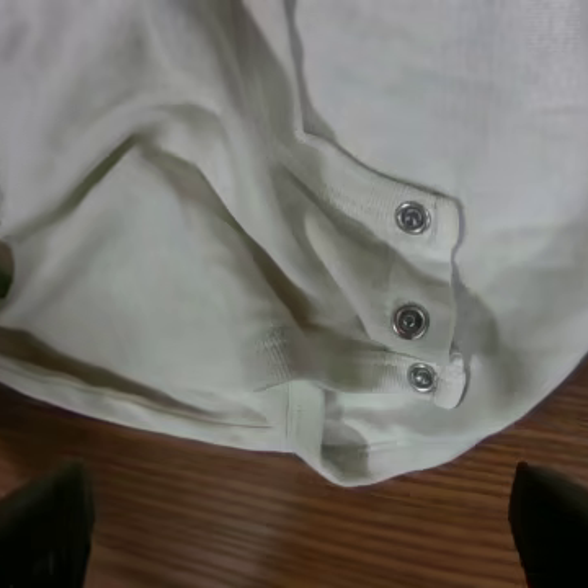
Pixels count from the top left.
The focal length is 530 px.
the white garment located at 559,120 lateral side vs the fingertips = right
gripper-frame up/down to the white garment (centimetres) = up: 5.7
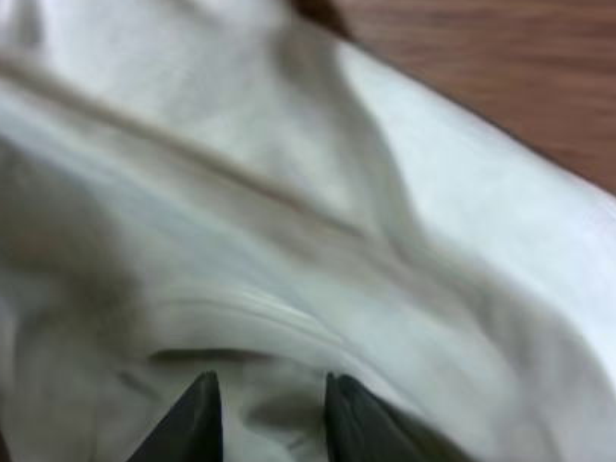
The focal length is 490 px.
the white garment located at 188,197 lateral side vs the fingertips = left
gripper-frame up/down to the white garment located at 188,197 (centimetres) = up: 2.9
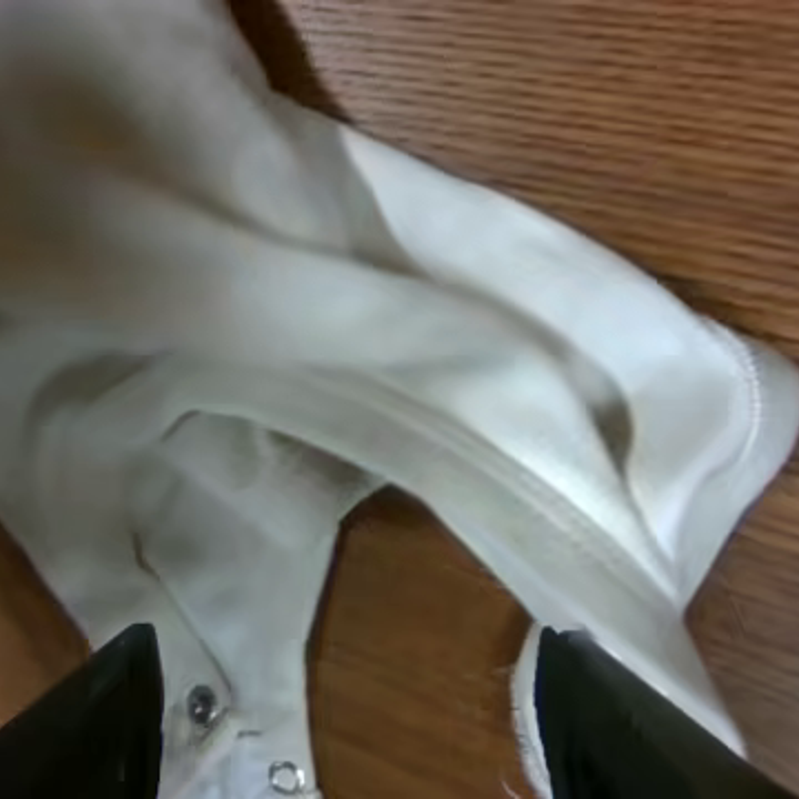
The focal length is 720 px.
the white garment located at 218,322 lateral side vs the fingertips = left
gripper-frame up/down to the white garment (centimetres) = up: 2.2
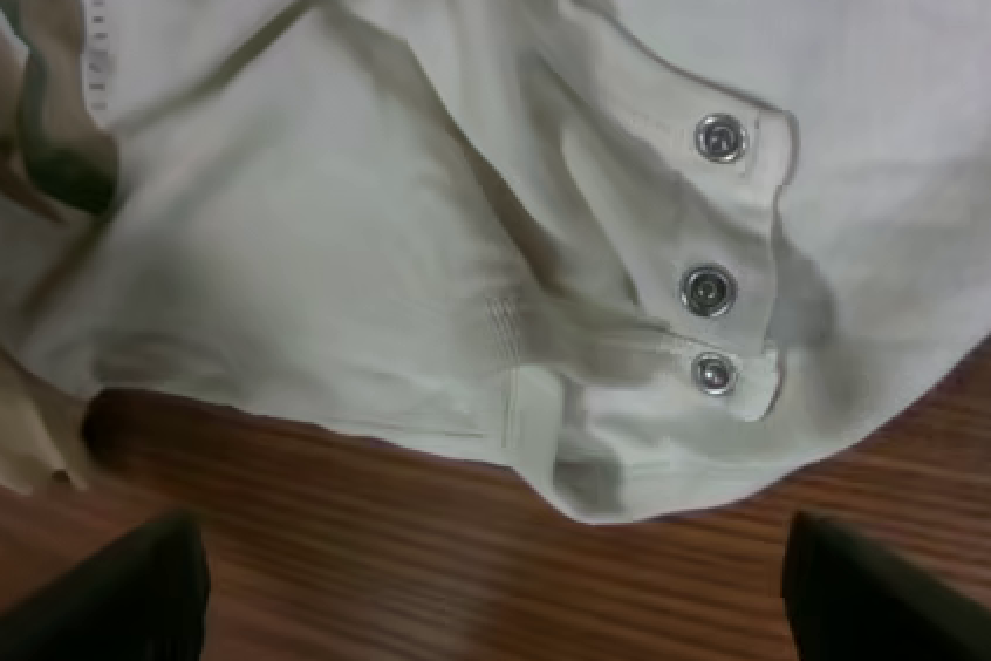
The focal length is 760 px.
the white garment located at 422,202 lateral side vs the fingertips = left
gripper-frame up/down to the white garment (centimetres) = up: 1.4
